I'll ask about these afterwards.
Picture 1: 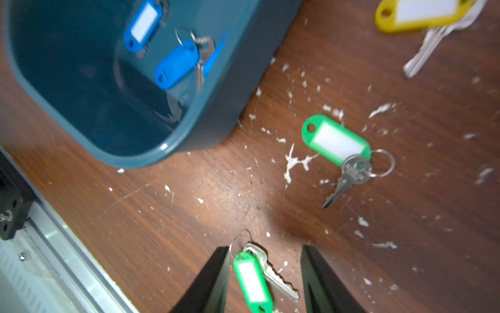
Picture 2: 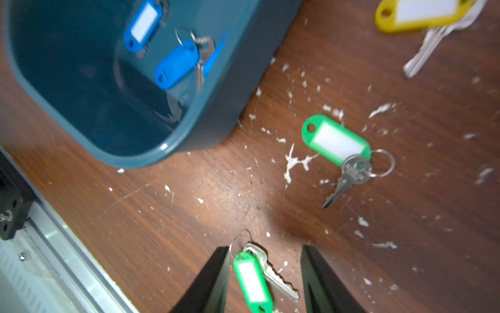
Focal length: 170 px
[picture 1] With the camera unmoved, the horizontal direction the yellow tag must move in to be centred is left.
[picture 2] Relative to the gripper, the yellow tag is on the right.
